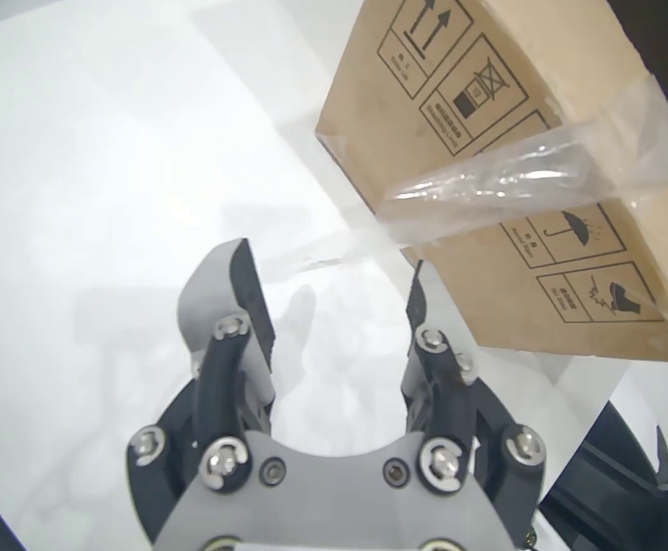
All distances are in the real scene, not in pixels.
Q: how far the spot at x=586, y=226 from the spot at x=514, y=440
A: 10.4 centimetres
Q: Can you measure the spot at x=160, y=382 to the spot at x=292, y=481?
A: 16.8 centimetres
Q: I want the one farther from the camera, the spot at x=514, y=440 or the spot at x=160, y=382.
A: the spot at x=160, y=382
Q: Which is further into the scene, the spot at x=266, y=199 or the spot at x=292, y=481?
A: the spot at x=266, y=199
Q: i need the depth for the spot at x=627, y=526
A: 52.6 centimetres
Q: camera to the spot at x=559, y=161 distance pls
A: 10.9 centimetres
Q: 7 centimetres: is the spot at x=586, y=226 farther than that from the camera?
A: yes
